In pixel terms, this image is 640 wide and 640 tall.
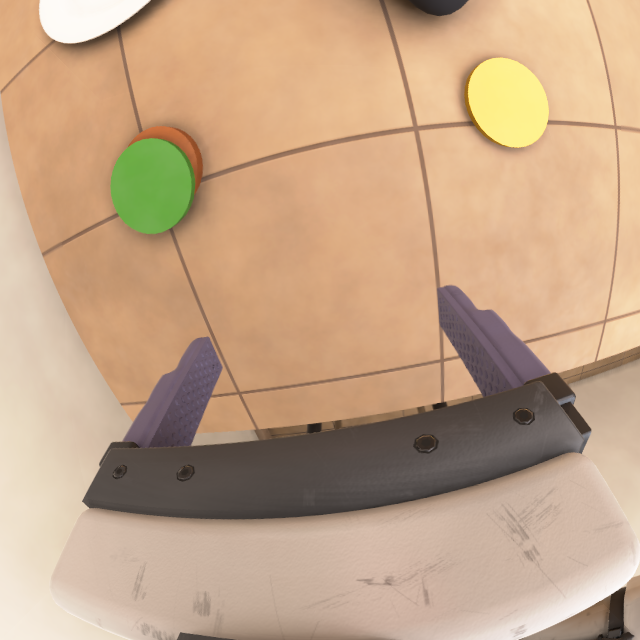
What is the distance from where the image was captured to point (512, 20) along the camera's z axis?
0.181 m

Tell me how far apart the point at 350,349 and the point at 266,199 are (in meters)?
0.187

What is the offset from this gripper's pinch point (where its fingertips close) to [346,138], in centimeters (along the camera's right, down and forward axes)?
(2.3, -16.9, 10.9)

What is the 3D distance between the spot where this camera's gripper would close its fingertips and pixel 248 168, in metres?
0.205

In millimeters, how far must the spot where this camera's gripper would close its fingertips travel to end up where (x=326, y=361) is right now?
229

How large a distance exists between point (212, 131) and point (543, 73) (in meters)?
0.340

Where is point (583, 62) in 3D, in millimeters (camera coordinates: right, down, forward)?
(285, -279, 186)

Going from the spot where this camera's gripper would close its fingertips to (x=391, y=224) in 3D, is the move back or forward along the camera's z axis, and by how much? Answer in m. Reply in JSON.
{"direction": "forward", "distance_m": 0.146}

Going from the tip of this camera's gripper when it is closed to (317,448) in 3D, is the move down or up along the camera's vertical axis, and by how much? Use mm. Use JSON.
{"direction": "down", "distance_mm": 21}

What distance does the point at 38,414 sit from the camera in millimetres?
438

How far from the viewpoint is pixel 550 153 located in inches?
9.69

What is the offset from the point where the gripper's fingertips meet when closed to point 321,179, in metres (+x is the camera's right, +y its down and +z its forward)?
(0.000, -0.135, 0.129)

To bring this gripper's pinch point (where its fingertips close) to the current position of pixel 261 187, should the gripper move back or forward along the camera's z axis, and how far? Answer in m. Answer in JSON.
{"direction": "forward", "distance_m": 0.134}

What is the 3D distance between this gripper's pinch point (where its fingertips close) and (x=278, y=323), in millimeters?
209

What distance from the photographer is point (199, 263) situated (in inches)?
12.83

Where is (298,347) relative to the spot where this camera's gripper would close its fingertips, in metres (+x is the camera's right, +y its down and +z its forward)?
(-0.026, 0.026, 0.218)

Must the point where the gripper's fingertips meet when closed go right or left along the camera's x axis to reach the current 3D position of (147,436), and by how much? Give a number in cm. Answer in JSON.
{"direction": "left", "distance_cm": 6.0}

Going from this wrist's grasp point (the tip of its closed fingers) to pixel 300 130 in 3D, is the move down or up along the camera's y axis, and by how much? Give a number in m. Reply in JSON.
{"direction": "up", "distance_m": 0.177}

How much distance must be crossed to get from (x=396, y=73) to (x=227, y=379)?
391 millimetres

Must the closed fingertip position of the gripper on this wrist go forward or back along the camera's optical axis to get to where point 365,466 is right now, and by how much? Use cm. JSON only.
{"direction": "back", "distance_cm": 9.8}
